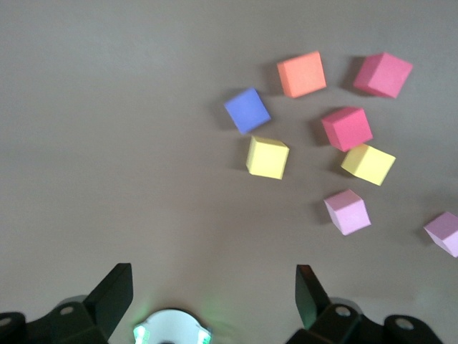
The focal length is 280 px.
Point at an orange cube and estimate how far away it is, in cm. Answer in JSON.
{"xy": [300, 74], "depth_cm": 47.6}
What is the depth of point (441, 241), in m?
0.603
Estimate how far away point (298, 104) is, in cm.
55.1
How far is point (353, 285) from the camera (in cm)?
69.9
